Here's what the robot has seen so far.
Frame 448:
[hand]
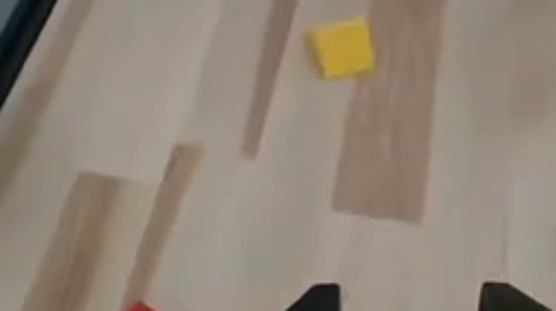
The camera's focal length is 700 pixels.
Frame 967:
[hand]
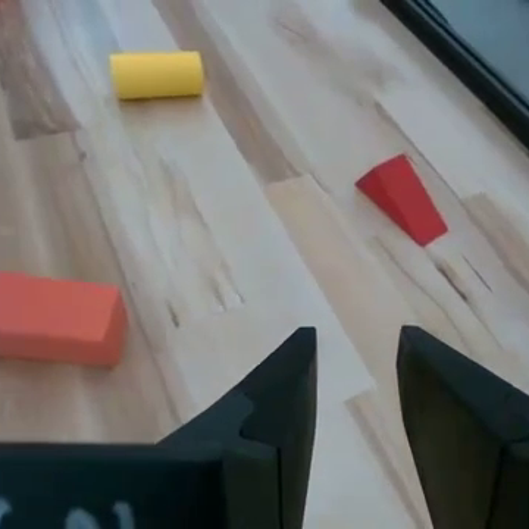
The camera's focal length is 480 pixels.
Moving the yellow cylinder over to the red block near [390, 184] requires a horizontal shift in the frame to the right.
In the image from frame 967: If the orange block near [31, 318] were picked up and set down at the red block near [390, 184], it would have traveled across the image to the right.
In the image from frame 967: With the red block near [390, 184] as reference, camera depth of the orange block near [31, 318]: closer.
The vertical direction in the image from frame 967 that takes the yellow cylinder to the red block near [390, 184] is down.
